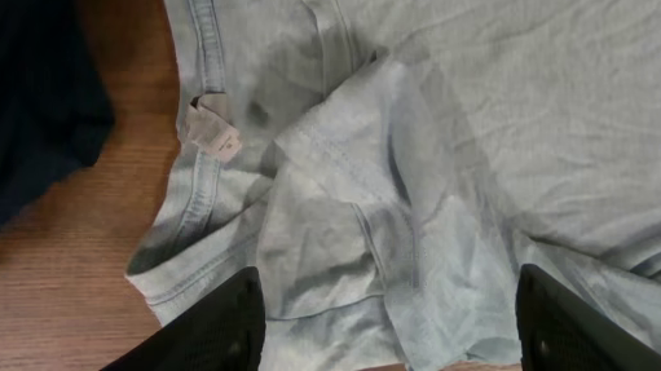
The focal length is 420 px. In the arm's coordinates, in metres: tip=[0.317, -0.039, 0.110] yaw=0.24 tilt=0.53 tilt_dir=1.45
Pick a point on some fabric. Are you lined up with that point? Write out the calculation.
Fabric: at (563, 133)
Where the gripper would land: (343, 215)
Error right in the image ≈ 0.127 m
Error up in the image ≈ 0.044 m
Image right, in the arm's axes = (cos(yaw), sin(yaw)) = (cos(0.24), sin(0.24)) = (0.971, 0.238)
Image up, in the arm's axes = (-sin(yaw), cos(yaw)) = (-0.238, 0.971)
Move = error right × image right + error up × image up = 0.127 × (0.971, 0.238) + 0.044 × (-0.238, 0.971) = (0.113, 0.073) m
Goal = tip + move = (0.317, -0.039) + (0.113, 0.073) = (0.430, 0.034) m
Length of the move = √(0.113² + 0.073²) = 0.135 m
Lined up (within 0.02 m)? 0.135 ≥ 0.02, so no
